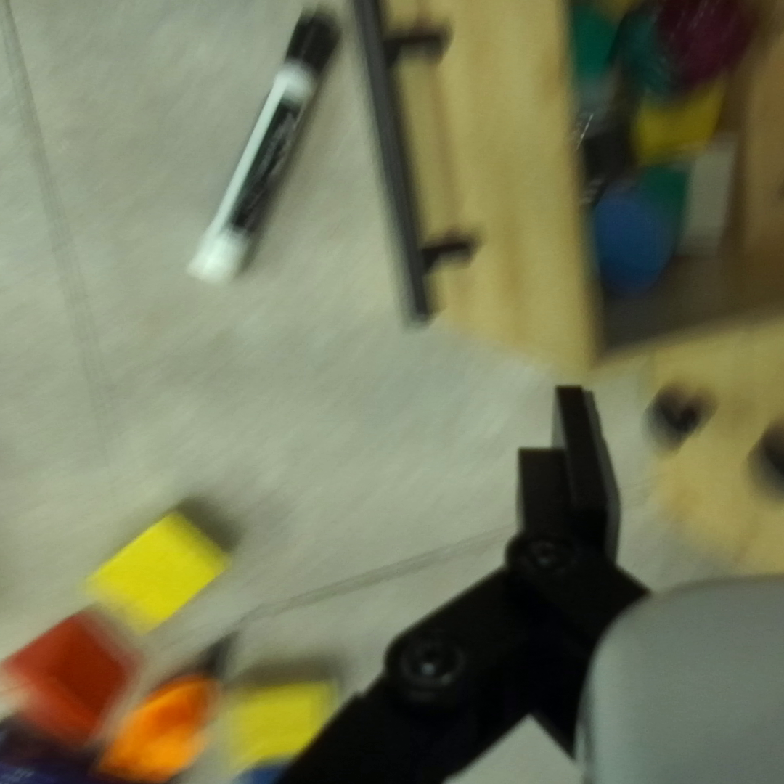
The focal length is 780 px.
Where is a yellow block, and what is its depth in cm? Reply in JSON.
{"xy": [172, 562], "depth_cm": 33.6}
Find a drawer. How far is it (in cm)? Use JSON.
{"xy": [467, 58], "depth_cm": 26.2}
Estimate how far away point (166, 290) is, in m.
0.332
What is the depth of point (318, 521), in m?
0.394
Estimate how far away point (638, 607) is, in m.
0.082
